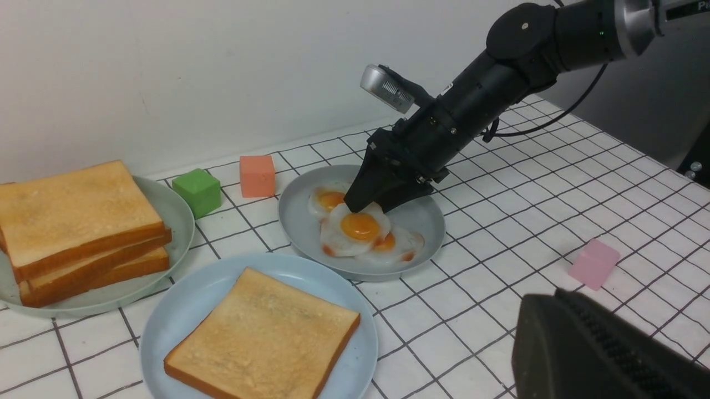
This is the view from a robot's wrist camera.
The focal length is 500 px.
1. Find the real distance, not the image one, between the spot at [382, 135] and the spot at [649, 113]. Report lengths in cm. Digits only.
111.7
2. Which is the far one, the spot at [102, 150] or the spot at [76, 193]?
spot at [102, 150]
3. Estimate depth: the spot at [494, 338]. Report lengths in cm. Digits only.
46.2
4. Checking: how far is the spot at [102, 150] from the spot at [258, 29] (cm)? Digits only.
21.1
5. distance the spot at [336, 260] and the spot at [76, 193]
Report lengths in cm. Digits only.
24.8
